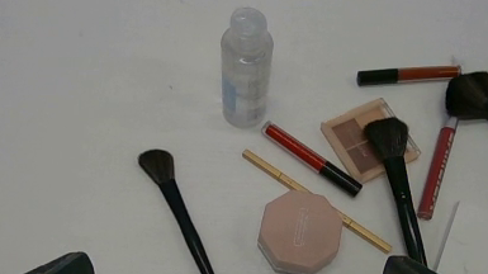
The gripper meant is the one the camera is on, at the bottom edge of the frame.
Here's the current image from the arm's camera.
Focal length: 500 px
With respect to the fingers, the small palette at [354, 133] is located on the right.
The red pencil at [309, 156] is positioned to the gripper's right.
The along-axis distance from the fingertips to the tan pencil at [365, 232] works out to 16.5 cm.
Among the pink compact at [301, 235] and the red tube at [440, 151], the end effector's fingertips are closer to the pink compact.
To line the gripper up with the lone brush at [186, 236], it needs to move 5.1 cm to the left.
